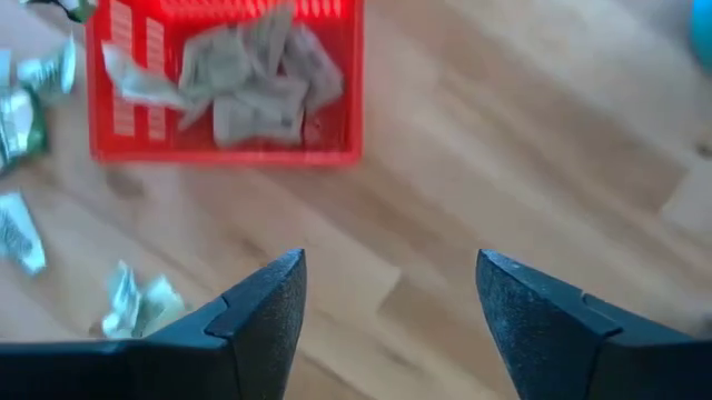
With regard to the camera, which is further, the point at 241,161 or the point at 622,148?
the point at 622,148

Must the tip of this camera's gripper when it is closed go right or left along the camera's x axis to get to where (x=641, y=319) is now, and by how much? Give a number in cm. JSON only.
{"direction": "right", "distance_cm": 4.0}

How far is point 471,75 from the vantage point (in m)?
0.24

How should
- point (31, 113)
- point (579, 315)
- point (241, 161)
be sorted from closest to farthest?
point (579, 315) < point (241, 161) < point (31, 113)

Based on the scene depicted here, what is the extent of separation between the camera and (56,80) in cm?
25.6

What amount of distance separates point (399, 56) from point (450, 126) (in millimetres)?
58

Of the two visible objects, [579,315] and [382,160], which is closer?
[579,315]

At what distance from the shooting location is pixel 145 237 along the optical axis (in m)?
0.27

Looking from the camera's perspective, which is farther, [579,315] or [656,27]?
[656,27]

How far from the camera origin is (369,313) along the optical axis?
0.26 metres

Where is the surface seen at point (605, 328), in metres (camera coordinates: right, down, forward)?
(0.042, 0.022, 0.061)

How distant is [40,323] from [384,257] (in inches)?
10.63

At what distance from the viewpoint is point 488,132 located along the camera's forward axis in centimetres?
24.2

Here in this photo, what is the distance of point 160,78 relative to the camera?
0.759ft

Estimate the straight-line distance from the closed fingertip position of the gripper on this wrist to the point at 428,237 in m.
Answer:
0.14

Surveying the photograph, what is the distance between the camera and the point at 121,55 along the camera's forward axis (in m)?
0.21

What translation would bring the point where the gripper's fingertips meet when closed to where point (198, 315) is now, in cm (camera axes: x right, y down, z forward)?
(-4.1, 0.3, -4.2)

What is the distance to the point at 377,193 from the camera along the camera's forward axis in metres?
0.25

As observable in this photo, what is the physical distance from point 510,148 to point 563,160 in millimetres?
36

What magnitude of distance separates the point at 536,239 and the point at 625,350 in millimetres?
206

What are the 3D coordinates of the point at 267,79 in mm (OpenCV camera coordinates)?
(-61, -79, 234)

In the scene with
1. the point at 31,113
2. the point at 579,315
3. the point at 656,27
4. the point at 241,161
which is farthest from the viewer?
the point at 31,113

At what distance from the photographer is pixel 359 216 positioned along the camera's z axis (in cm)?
25.2

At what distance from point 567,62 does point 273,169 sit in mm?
210

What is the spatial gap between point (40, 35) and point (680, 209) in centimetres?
46.1

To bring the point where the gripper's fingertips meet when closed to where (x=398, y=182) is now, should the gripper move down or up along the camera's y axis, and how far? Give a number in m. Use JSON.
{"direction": "up", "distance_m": 0.031}

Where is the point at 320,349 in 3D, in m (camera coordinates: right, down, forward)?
(-0.030, 0.107, 0.261)
